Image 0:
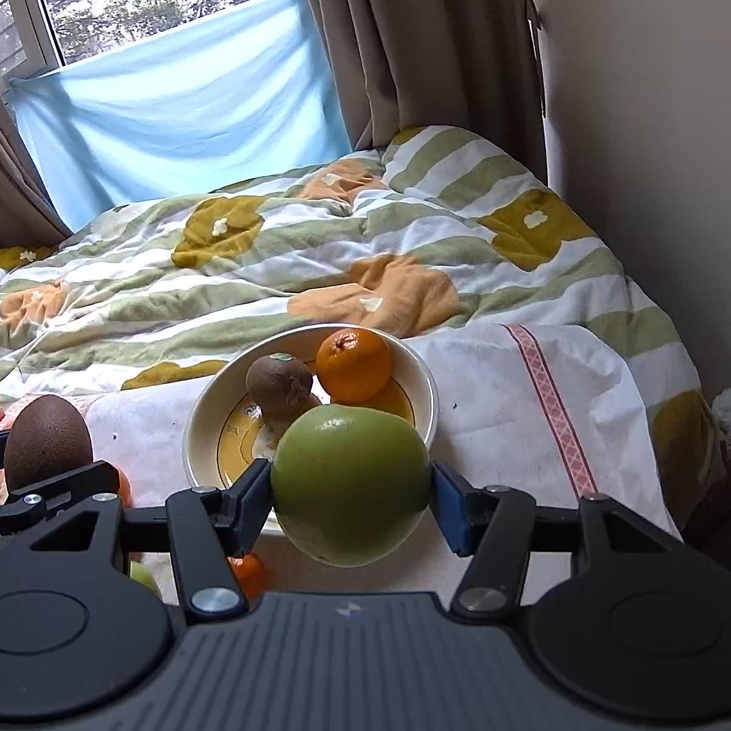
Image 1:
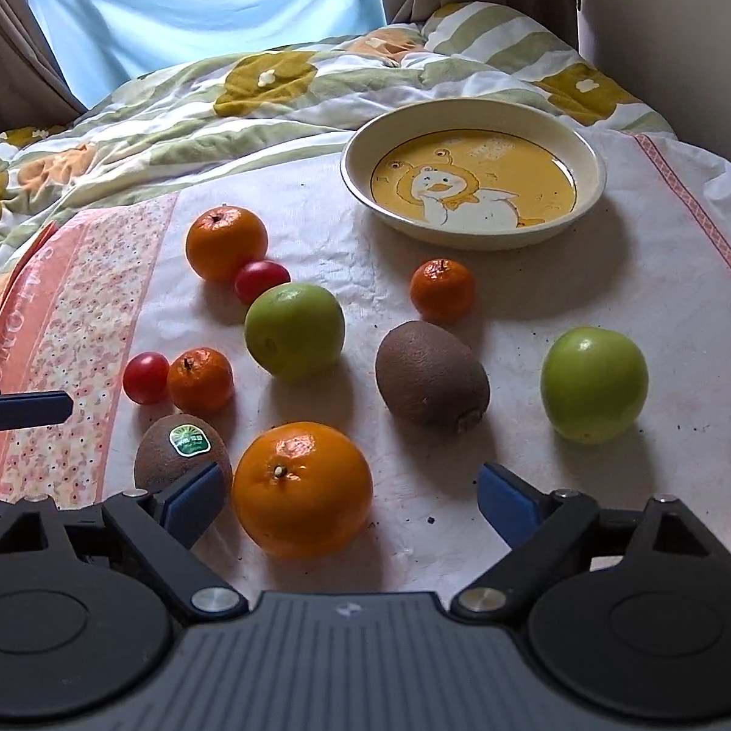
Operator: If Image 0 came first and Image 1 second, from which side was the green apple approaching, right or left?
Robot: Left.
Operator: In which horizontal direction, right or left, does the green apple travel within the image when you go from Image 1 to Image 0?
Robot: Left.
